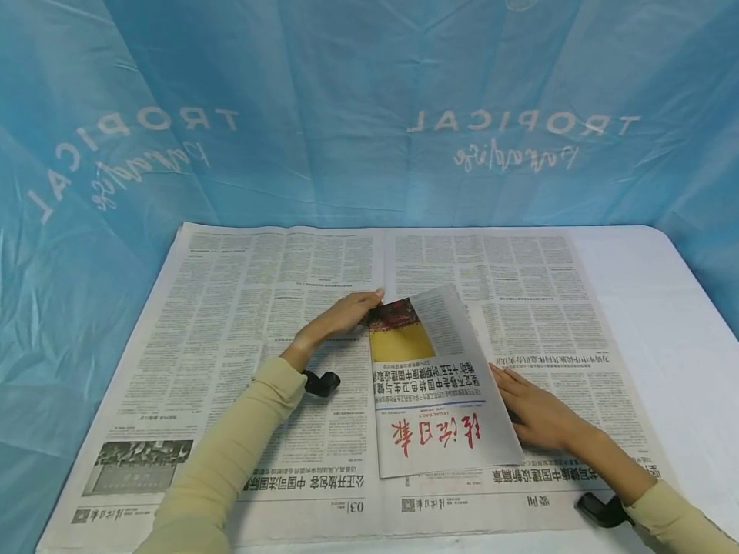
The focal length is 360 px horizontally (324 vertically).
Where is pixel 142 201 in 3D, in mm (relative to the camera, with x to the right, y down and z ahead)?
(-371, -138, 638)

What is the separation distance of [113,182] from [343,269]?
373mm

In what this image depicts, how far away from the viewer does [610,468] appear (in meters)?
0.387

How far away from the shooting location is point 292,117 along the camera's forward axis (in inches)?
21.69

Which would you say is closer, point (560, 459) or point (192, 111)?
point (560, 459)

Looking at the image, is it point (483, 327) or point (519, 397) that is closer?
point (519, 397)

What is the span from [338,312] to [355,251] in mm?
213

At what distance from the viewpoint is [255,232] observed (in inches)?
29.11

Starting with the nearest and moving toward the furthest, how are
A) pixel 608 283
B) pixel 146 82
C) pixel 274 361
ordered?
pixel 274 361 < pixel 146 82 < pixel 608 283

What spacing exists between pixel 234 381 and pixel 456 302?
0.349 m

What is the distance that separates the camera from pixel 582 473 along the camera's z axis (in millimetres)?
459

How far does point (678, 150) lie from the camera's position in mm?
586

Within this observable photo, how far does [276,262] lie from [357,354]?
0.247 meters

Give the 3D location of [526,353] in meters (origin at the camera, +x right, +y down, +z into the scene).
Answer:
(0.252, 0.137, 0.562)

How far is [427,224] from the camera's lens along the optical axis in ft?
2.441

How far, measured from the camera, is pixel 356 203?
2.295ft

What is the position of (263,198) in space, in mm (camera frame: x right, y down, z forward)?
(-192, -159, 688)

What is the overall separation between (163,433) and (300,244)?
1.273 feet

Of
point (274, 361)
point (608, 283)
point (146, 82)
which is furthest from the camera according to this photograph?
point (608, 283)

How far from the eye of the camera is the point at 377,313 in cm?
60.3

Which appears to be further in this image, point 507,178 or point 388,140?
point 507,178

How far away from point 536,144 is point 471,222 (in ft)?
0.694

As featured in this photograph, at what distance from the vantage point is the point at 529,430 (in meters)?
0.456
